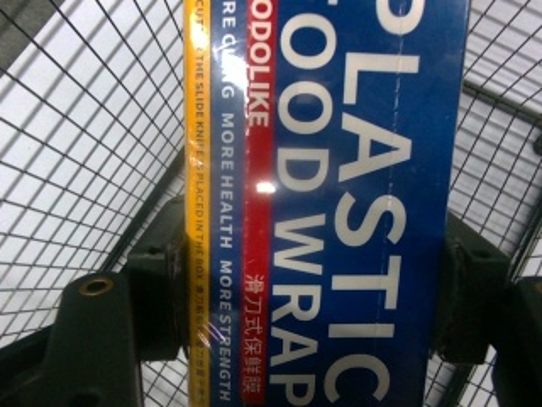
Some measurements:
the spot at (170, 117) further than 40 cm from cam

no

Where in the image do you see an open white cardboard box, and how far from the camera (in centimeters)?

open white cardboard box not found

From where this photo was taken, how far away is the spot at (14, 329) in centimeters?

about 17.8 cm

